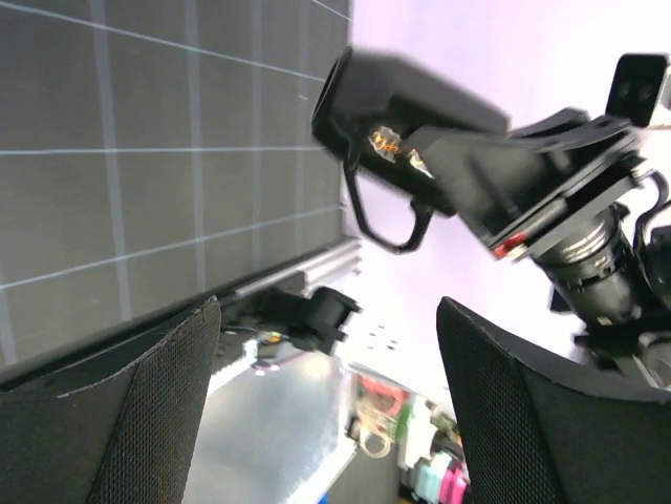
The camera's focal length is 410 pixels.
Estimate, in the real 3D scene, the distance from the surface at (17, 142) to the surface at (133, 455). The distance is about 35.2 centimetres.
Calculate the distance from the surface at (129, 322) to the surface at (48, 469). 43.0 centimetres
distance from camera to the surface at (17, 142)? Somewhere near 32.9 centimetres.
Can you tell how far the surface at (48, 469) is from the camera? Around 6.2 centimetres.
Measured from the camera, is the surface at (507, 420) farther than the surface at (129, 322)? no
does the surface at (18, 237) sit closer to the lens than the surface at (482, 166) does no
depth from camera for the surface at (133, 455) It's roughly 8.5 centimetres from the lens.
